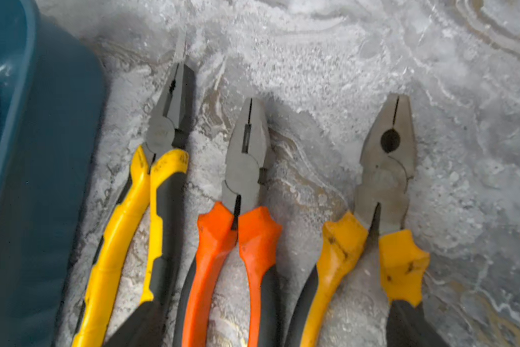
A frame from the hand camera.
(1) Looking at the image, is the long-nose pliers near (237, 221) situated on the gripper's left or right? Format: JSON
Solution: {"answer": "left"}
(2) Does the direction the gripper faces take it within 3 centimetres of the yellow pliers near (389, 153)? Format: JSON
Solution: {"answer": false}
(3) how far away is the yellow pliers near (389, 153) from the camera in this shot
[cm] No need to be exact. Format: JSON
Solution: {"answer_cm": 15}
